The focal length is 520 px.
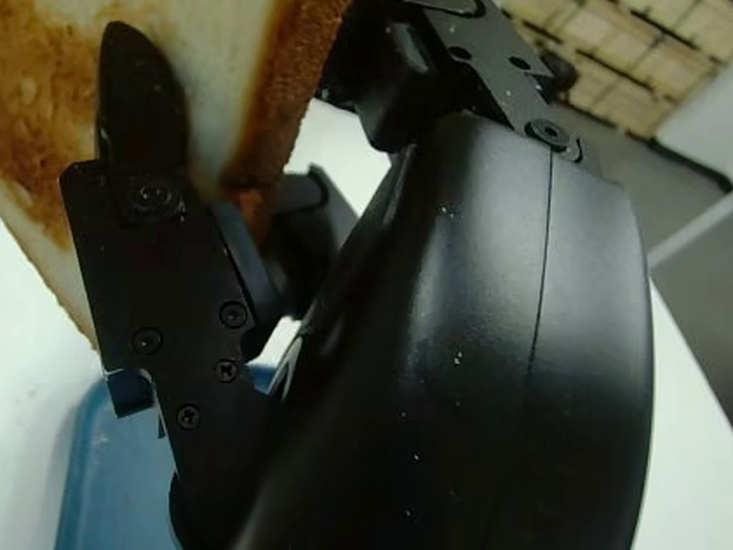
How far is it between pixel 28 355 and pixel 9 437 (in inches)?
1.45

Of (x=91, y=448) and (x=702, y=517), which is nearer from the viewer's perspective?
(x=91, y=448)

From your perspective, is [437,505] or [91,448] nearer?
[437,505]

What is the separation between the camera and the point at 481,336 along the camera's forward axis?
6.4 cm

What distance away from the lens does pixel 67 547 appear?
185mm

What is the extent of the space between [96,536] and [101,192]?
0.569 ft

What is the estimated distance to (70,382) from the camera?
22.0cm

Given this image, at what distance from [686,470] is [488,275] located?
0.46 metres

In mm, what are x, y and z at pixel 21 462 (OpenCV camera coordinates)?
(-136, 75, 194)

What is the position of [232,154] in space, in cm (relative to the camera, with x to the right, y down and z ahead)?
(-2.3, -2.1, 8.6)

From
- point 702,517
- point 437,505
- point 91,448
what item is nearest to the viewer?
point 437,505

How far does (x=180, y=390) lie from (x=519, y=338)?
0.04 metres

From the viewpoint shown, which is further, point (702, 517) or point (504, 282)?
point (702, 517)

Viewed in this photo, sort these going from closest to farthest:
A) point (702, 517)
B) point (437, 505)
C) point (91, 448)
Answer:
1. point (437, 505)
2. point (91, 448)
3. point (702, 517)

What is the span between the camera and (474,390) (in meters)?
0.06

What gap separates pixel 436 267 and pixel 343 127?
17.19 inches

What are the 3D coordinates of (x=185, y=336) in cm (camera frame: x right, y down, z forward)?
(-2.5, 0.9, 7.1)

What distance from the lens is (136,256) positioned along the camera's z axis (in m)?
0.07

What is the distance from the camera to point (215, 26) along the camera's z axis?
3.27 inches

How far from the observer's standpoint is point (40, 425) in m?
0.20

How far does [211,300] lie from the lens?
7.4 cm

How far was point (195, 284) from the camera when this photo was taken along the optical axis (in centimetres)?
7.4
